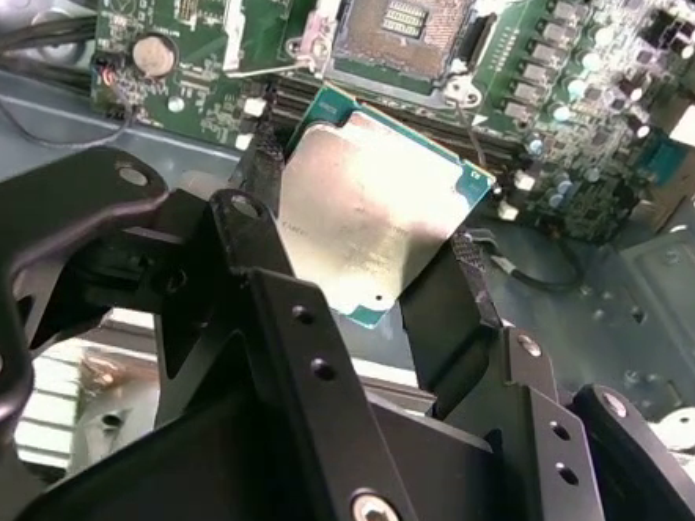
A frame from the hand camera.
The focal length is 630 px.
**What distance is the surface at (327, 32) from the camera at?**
0.297 m

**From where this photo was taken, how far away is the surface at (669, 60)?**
0.313 m

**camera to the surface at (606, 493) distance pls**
0.110 m

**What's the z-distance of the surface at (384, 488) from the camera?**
0.069 m

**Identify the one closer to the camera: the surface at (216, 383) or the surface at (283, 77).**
The surface at (216, 383)

